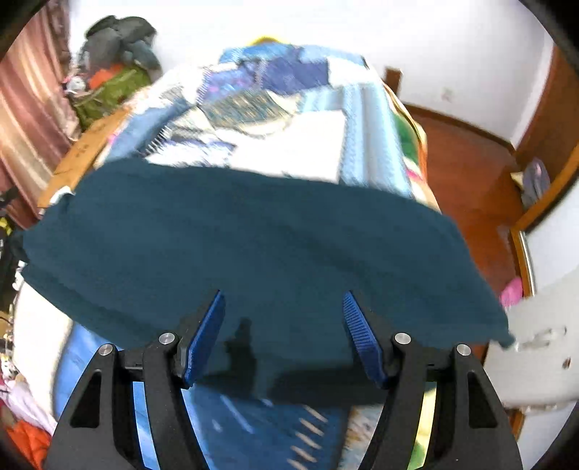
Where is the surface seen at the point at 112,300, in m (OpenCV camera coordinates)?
(-0.150, 0.053, 0.150)

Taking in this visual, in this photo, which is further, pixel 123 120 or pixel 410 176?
pixel 123 120

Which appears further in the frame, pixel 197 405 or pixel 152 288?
pixel 152 288

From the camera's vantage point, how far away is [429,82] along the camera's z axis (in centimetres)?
100.3

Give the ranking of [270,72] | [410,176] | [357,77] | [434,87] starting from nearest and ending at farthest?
[410,176] < [357,77] < [270,72] < [434,87]

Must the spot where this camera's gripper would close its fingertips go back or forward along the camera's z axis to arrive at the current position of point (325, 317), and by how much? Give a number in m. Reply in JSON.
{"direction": "forward", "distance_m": 0.021}

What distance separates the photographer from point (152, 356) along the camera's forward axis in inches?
2.38

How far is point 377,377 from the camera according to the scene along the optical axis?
0.062 m

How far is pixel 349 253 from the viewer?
0.175m

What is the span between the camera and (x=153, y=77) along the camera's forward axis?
1.226 metres

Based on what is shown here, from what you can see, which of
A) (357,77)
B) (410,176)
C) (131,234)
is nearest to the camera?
(131,234)

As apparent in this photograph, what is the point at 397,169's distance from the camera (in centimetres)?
23.8

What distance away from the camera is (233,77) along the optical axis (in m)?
0.541

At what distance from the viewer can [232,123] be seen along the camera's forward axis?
36.3 centimetres

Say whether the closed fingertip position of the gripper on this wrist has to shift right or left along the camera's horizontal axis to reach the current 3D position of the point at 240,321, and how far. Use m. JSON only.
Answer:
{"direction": "left", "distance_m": 0.032}

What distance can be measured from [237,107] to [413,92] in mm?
1477

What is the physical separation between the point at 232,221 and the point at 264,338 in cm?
10.5

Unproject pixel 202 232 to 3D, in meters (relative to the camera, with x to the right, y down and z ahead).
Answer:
(-0.073, -0.007, 0.192)

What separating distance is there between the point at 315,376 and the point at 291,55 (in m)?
0.758

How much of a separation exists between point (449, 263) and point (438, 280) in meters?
0.025

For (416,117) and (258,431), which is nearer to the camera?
(258,431)

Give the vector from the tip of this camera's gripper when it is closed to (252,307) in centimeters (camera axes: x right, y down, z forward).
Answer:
(-2.3, 1.2, 2.8)

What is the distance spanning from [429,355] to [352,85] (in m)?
0.517

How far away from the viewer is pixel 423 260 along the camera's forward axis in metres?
0.164

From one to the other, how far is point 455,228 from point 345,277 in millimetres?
136

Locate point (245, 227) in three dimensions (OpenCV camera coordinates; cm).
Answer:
(-3.3, -1.1, 19.3)

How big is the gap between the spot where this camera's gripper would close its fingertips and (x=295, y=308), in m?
0.030
